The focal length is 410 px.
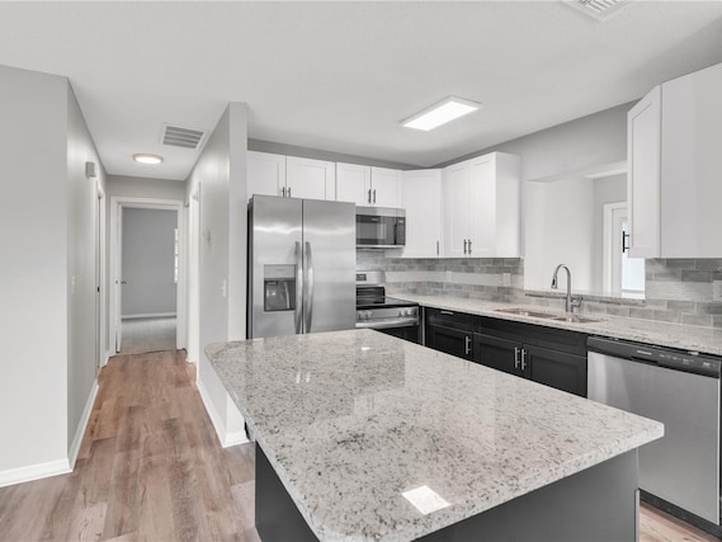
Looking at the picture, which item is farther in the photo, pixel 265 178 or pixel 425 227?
pixel 425 227

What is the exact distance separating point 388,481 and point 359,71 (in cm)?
230

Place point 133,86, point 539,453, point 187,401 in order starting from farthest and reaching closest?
point 187,401, point 133,86, point 539,453

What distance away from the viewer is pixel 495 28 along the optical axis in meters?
1.98

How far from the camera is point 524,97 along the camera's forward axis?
2797mm

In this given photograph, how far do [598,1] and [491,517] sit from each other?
80.9 inches

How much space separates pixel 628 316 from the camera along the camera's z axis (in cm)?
288

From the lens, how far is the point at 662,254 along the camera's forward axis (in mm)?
2243

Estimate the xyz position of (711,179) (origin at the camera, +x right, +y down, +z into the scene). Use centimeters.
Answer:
(170, -45, 203)

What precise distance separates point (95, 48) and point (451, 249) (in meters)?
3.17

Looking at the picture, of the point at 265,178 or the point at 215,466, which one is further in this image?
the point at 265,178

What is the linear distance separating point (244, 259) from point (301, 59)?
1.40 m

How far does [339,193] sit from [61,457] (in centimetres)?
284

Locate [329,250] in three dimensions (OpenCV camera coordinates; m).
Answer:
(-0.25, -0.16, 3.25)

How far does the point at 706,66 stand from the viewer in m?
2.33

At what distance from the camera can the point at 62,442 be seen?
8.12ft

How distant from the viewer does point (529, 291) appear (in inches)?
143

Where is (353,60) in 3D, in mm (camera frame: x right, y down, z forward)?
(-43, -1164, 2277)

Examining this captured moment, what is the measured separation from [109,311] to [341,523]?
220 inches

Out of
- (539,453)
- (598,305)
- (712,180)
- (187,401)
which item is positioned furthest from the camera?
(187,401)

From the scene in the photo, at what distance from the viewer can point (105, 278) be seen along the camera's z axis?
16.1 ft

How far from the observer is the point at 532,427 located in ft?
3.10

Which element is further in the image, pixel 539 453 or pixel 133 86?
pixel 133 86
